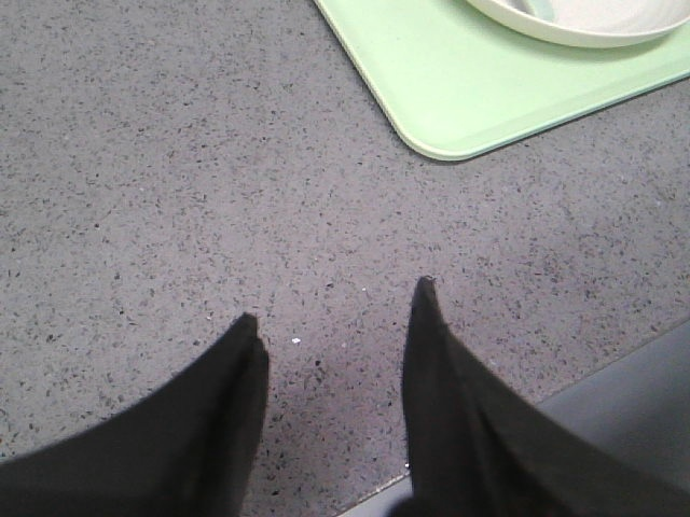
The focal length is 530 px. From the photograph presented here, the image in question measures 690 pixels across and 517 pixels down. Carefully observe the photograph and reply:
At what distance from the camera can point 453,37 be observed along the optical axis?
0.376 meters

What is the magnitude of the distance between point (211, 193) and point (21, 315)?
0.364 ft

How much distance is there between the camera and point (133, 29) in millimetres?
353

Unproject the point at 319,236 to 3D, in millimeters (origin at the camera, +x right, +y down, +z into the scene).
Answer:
(-15, 1, 295)

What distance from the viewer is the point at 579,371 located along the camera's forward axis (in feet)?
0.897

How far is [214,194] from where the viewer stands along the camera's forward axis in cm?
30.1

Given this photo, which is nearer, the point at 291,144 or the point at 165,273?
the point at 165,273

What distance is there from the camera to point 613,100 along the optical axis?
14.03 inches

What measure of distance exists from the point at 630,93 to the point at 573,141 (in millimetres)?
59

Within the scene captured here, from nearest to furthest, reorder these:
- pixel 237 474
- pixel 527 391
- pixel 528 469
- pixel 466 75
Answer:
pixel 528 469 < pixel 237 474 < pixel 527 391 < pixel 466 75

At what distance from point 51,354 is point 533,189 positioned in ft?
0.909

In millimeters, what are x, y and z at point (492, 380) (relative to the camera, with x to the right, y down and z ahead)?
(25, 25, 91)

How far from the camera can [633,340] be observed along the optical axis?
28.4 cm

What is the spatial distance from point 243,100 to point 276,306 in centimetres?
13.9

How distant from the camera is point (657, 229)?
1.049ft

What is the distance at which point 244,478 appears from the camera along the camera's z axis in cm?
10.7

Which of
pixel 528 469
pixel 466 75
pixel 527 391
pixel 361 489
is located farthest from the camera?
pixel 466 75

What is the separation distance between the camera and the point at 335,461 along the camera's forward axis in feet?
0.795

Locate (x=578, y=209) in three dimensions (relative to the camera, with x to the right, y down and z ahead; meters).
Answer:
(0.140, -0.015, 0.321)

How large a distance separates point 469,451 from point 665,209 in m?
0.306

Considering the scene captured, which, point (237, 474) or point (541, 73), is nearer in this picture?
point (237, 474)

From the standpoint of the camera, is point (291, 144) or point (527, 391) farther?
point (291, 144)

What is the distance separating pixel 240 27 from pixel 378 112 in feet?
0.377
